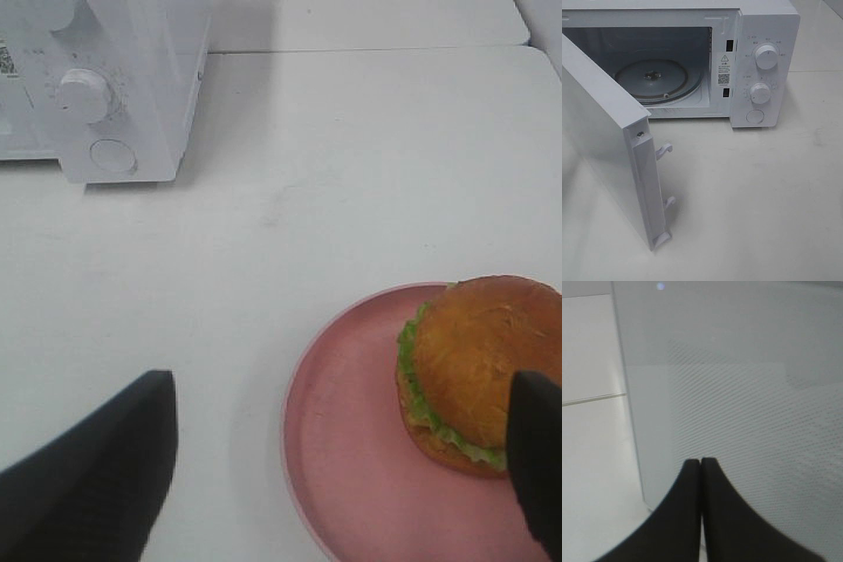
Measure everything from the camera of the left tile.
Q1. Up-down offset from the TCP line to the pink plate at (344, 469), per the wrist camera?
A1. down by 172 millimetres

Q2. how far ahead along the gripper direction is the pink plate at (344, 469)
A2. 183 millimetres

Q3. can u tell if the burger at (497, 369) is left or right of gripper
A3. right

